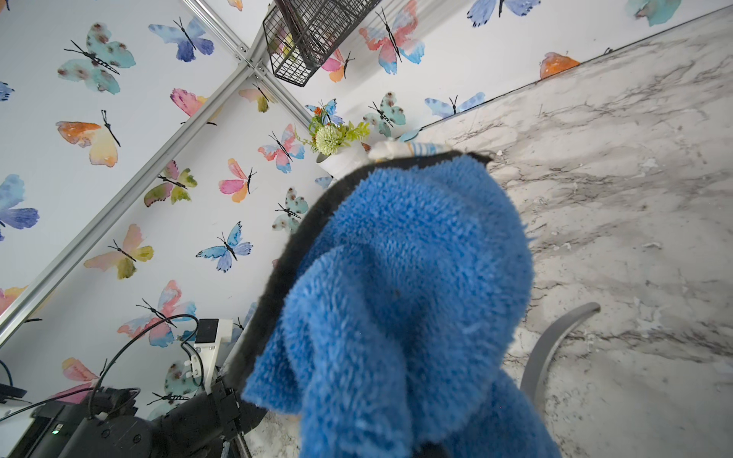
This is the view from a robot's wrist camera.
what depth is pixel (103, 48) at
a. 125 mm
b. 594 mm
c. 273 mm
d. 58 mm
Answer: b
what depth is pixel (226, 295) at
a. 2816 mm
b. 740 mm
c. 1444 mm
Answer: b
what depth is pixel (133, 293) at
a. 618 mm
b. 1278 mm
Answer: a
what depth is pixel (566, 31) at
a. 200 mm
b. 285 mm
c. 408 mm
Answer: c
